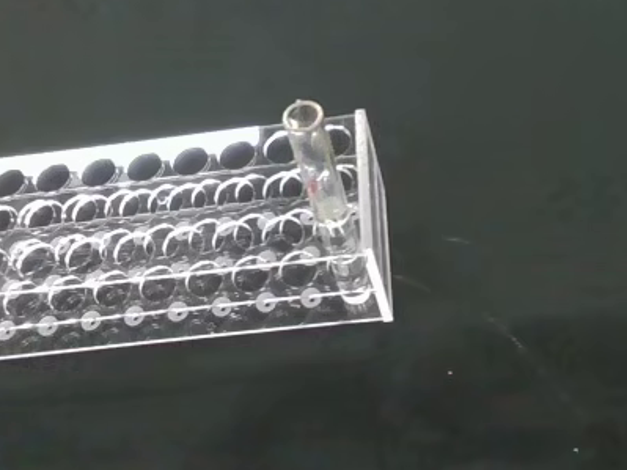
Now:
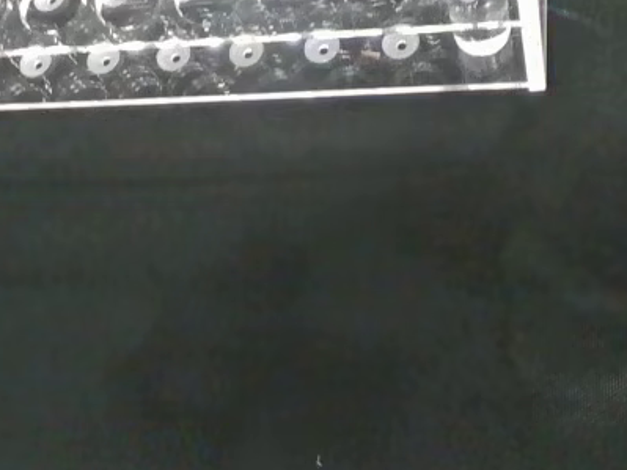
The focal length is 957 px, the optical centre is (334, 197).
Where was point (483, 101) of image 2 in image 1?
[359, 327]
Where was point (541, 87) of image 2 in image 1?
[390, 319]
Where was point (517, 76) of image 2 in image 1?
[376, 314]
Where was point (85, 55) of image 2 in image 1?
[122, 317]
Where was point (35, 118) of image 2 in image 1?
[92, 355]
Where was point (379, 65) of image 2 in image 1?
[300, 311]
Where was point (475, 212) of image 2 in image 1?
[360, 393]
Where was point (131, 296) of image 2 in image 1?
[163, 459]
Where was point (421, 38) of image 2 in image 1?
[323, 297]
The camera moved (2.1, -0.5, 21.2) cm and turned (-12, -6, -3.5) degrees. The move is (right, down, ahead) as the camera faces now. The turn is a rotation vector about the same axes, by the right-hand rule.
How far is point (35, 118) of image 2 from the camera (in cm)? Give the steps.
Match in image 1: (92, 355)
Lens distortion: small
Without the rotation = (92, 355) rotated by (12, 6, 3.5) degrees = (196, 140)
Disparity in x = 196 − 35 = 161 px
Pixels from centre = 196 − 334 = -138 px
Depth = (focal length × move right − pixels from centre × move ahead) ÷ disparity = (957 × 2.1 − (-138) × 21.2) ÷ 161 = (2009.7 − (-2925.6)) ÷ 161 = 4935.3 ÷ 161 = 30.7 cm
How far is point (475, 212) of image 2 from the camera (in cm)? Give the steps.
Match in image 1: (360, 393)
Lens distortion: small
Without the rotation = (360, 393) rotated by (12, 6, 3.5) degrees = (454, 195)
Disparity in x = 454 − 475 = -21 px
Pixels from centre = 454 − 334 = 120 px
Depth = (focal length × move right − pixels from centre × move ahead) ÷ disparity = (957 × 2.1 − 120 × 21.2) ÷ (-21) = (2009.7 − 2544) ÷ (-21) = -534.3 ÷ (-21) = 25.4 cm
